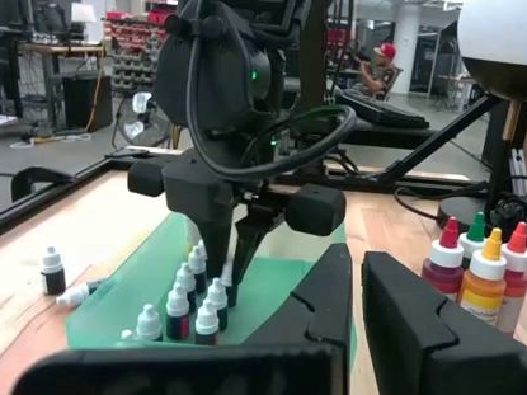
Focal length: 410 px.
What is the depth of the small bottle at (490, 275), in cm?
36.3
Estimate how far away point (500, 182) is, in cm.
77.7
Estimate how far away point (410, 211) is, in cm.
86.5
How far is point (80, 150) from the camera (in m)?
3.043
